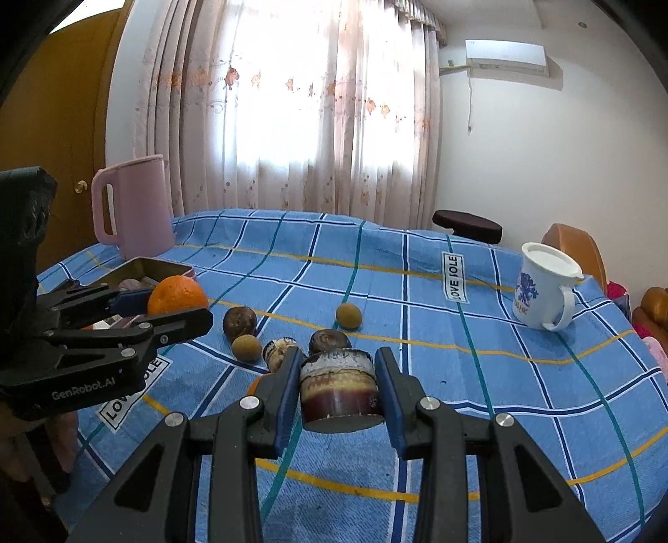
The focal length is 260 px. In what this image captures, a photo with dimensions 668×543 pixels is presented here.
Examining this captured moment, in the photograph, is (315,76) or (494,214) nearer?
(315,76)

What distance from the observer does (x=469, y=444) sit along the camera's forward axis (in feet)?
0.20

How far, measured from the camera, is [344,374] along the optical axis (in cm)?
9.4

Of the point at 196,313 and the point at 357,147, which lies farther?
the point at 357,147

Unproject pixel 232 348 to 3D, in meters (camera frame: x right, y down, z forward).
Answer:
(-0.094, 0.054, 0.214)

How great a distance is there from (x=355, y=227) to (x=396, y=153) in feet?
5.78

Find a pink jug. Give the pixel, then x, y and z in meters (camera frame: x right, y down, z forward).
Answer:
[134, 209], at (-0.409, -0.158, 0.379)

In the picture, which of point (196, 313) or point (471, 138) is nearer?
point (196, 313)

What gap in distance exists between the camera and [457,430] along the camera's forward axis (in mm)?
60

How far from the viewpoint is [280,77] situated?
968 mm

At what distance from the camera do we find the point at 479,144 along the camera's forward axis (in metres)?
1.85

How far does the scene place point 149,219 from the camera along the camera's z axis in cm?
40.9

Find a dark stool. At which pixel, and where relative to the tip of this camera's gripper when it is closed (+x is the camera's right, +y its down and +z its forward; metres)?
[468, 226], offset (1.004, -0.507, 1.611)

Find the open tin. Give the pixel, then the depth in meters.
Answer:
(161, 267), 0.309 meters

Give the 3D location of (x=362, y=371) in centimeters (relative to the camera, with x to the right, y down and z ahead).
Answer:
(1.0, 3.3, 9.8)

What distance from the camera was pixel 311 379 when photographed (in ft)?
0.32

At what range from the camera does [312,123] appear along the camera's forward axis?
4.056ft

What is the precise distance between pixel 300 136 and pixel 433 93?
153.3cm

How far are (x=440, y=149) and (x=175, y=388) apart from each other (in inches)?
105.48

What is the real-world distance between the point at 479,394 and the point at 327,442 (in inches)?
5.28
